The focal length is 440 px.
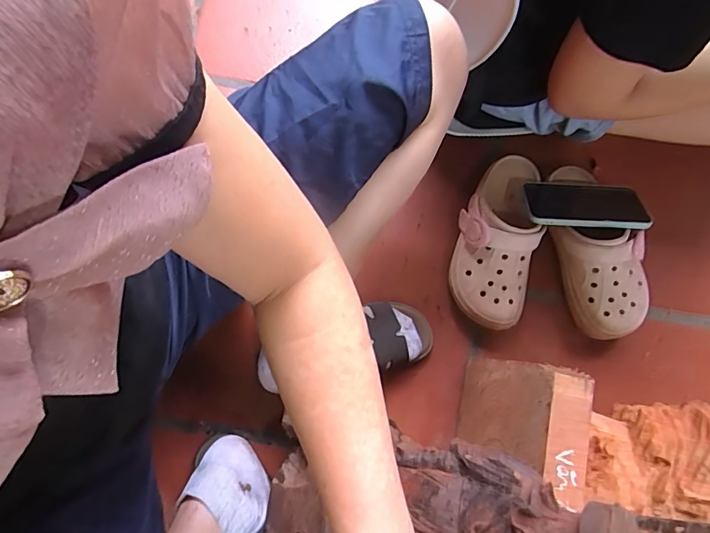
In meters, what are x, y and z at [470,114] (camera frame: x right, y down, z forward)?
(0.172, -0.226, 0.662)

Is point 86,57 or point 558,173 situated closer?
point 86,57

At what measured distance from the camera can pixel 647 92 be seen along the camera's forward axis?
0.48m

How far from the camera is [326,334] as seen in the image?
0.27m

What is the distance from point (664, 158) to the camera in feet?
2.03

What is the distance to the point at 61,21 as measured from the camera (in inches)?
4.50

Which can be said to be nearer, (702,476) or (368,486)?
(368,486)

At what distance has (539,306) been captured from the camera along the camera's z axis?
0.63 m

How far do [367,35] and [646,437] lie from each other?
0.49 meters

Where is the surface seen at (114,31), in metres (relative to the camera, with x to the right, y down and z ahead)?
(-0.070, -0.069, 0.130)

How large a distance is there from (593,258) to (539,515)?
361 mm

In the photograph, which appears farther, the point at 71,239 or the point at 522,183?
the point at 522,183

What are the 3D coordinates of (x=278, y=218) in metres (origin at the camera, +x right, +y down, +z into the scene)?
(-0.042, -0.026, 0.243)

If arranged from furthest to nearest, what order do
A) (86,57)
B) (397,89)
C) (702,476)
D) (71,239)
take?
1. (702,476)
2. (397,89)
3. (71,239)
4. (86,57)

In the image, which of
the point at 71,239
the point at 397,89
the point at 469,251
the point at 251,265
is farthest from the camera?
the point at 469,251

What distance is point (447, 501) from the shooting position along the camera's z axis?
0.38 meters

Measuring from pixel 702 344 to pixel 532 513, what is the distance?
45.4 cm

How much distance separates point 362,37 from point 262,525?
51.2 cm

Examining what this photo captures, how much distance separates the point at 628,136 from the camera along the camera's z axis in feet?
2.03

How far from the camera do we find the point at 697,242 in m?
0.64

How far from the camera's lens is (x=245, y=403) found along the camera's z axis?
0.61m

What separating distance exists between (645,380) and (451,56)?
503 millimetres

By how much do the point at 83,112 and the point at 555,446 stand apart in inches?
16.26
